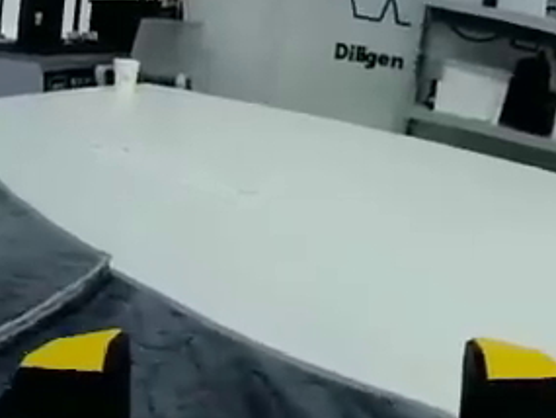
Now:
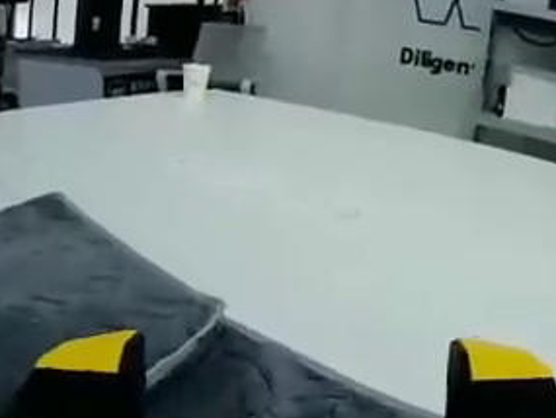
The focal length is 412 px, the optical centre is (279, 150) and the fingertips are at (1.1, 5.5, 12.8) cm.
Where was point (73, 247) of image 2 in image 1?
[0, 218]
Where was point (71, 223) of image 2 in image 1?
[0, 200]
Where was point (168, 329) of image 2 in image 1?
[70, 276]
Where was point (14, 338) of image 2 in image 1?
out of view
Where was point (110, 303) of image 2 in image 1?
[27, 258]
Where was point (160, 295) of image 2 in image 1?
[68, 252]
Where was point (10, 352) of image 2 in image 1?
out of view
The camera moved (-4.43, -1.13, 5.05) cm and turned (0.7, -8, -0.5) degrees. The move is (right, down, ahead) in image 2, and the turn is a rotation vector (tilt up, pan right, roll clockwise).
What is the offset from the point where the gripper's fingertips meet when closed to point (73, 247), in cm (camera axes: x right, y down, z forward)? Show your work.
In image 1: (0, 218)
Lens distortion: large, but it has little effect on this depth
Corrected for the turn = (0, 218) rotated by (-0.7, 8, 0.5) degrees = (76, 216)
Disparity in y = 216 - 247 = -31 px
Pixels from centre = 216 - 150 = 66 px
Depth = (focal length * move down - pixels from centre * move ahead) / disparity = (412 * (-1.13) - 66 * 5.05) / (-31) = (-465.56 - 333.3) / (-31) = -798.86 / (-31) = 25.8 cm
Right of the camera ≈ -14.5 cm
Down from the camera ≈ 6.8 cm
From the fingertips = (right, down, depth) - fingertips = (-14.5, 6.8, 25.8) - (1.1, 5.5, 12.8) = (-15.6, 1.3, 13.0) cm
Is that point where the fingertips would close? no
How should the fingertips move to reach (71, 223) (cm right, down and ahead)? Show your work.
In image 1: (0, 200)
Lens distortion: large, but it has little effect on this depth
Corrected for the turn = (0, 200) rotated by (-0.7, 8, 0.5) degrees = (76, 199)
Disparity in y = 199 - 223 = -24 px
Pixels from centre = 199 - 150 = 49 px
Depth = (focal length * move down - pixels from centre * move ahead) / disparity = (412 * (-1.13) - 49 * 5.05) / (-24) = (-465.56 - 247.45) / (-24) = -713.01 / (-24) = 29.7 cm
Right of the camera ≈ -16.7 cm
Down from the camera ≈ 5.9 cm
From the fingertips = (right, down, depth) - fingertips = (-16.7, 5.9, 29.7) - (1.1, 5.5, 12.8) = (-17.8, 0.4, 16.9) cm
Is that point where the fingertips would close? no
